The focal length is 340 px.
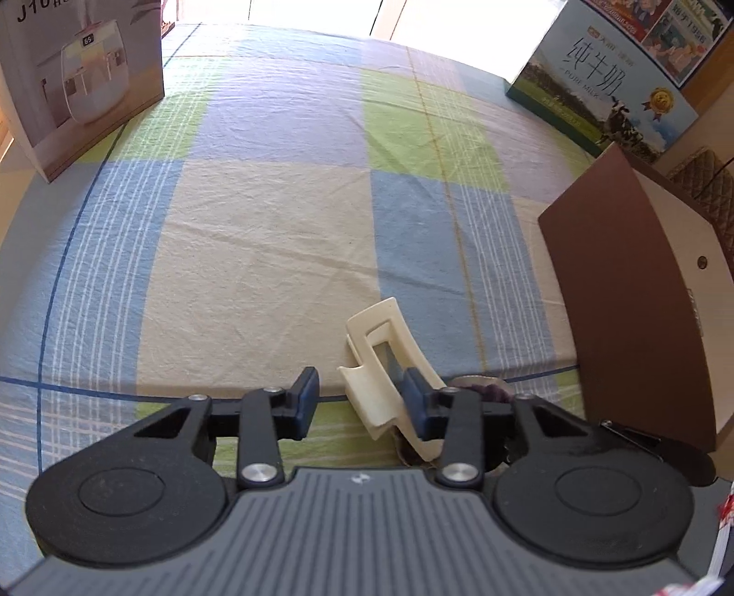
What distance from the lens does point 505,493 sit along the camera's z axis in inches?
2.02

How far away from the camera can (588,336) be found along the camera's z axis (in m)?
0.239

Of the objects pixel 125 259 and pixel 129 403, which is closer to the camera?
pixel 129 403

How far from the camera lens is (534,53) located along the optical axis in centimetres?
34.2

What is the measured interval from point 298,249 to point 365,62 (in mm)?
285

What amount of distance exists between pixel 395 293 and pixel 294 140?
0.150m

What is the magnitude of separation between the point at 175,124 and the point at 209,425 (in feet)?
0.843

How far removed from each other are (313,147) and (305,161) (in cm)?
1.8

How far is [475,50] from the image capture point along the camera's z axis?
1.260 meters

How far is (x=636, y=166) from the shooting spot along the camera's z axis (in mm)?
220

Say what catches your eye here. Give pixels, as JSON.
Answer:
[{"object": "cream hair clip", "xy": [386, 367]}]

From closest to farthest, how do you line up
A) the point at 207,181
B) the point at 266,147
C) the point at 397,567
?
1. the point at 397,567
2. the point at 207,181
3. the point at 266,147

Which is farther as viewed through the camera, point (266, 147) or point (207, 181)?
point (266, 147)

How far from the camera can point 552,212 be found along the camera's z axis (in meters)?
0.283

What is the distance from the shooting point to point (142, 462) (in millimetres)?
55

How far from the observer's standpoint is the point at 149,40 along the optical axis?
0.570ft

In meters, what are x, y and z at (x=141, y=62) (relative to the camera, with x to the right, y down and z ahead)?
(-0.176, -0.185, 0.185)

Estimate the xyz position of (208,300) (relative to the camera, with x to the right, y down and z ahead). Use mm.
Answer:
(-89, 5, 187)
